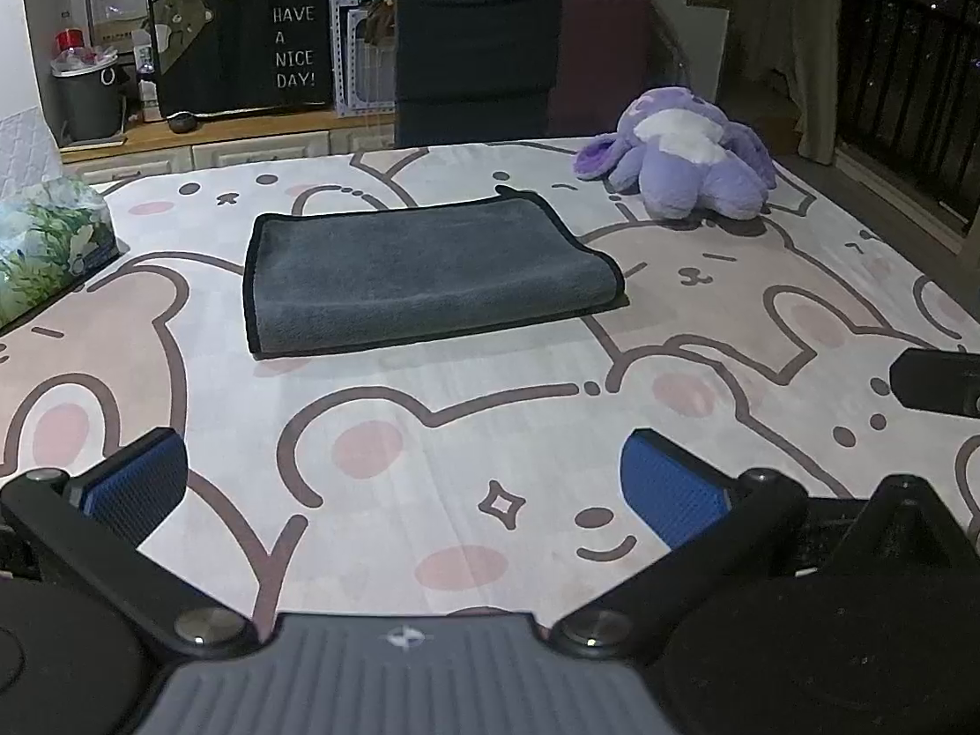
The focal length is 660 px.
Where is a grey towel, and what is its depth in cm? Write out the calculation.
Pixel: (419, 278)
Opposite edges: (242, 291), (593, 249)
Size in the image = √((593 − 242)² + (291 − 249)²) = 354 px
True size ≈ 29.5 cm
Distance from the camera = focal length × true size / size in the image = 660 × 29.5 / 354 = 55.0 cm
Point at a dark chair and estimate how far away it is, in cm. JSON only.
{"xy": [477, 62], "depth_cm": 134.6}
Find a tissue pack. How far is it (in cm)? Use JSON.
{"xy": [10, 247], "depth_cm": 47.3}
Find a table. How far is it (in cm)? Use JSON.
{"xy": [494, 432], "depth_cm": 41.2}
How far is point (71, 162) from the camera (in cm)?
207.5
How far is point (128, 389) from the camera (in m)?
0.438
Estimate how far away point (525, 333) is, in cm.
49.6
